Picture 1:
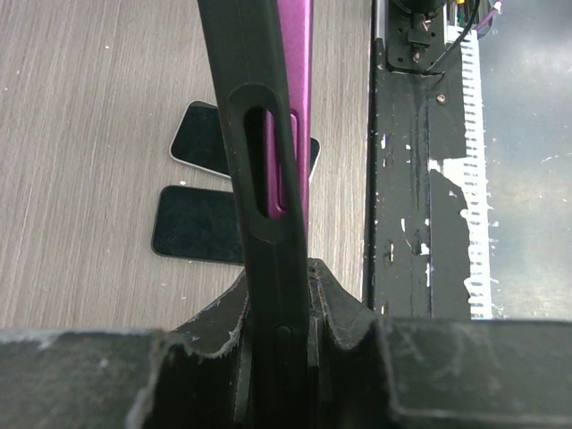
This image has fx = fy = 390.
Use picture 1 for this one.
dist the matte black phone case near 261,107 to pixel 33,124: 422mm.
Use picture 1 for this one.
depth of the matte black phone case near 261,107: 62mm.
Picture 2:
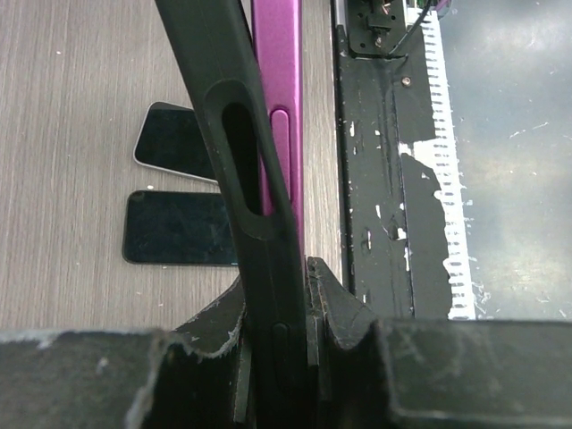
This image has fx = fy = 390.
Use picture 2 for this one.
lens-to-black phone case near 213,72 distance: 63mm.
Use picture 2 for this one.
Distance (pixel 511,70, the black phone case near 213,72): 517mm.
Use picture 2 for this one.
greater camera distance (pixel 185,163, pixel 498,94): Pixel 498,94.
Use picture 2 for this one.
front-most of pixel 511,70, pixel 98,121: Pixel 98,121.
